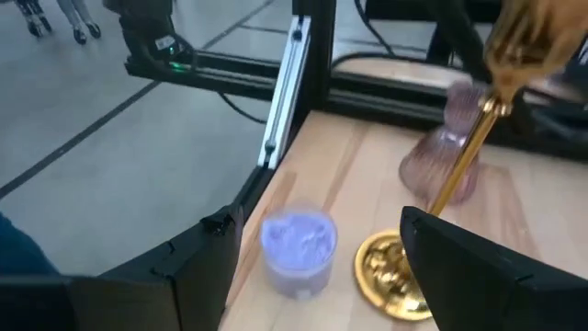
> Exercise: find the lateral displacement from the fingertips to the gold stemmed candle holder at (390, 270). Answer in cm. Just the number. Positive means left.
-5.9
> The little violet candle holder at (299, 250) — how much sideways and how much up or down to line up? Answer in cm. Just the number. Use signs: + is left and up.
0.7, -6.6
> Along the gripper's forward direction, how far do the fingertips have left to the little violet candle holder at (299, 250)? Answer in cm. Just the number.
7.1
> how far till the fingertips are even with the gold stemmed candle holder at (390, 270)
Answer in cm. Just the number.
7.8
> For pointing straight at the gold stemmed candle holder at (390, 270), is the needed shift up or down in the camera frame?
down
